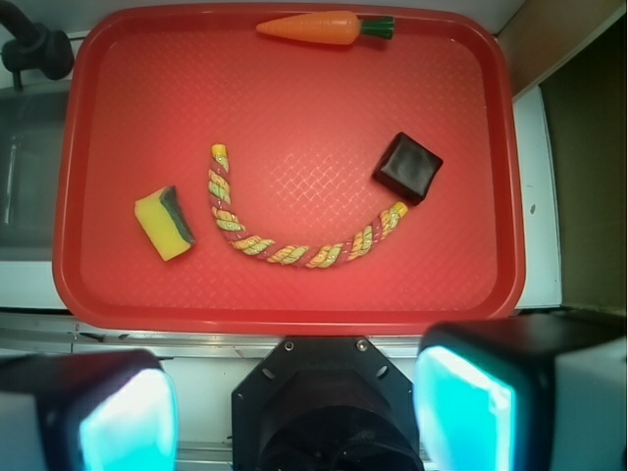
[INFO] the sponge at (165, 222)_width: 1.2 in
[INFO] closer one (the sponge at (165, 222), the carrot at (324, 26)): the sponge
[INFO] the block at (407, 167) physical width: 1.9 in
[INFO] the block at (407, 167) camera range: 10.8 in
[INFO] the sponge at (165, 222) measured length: 2.1 in
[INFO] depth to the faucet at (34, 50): 10.9 in
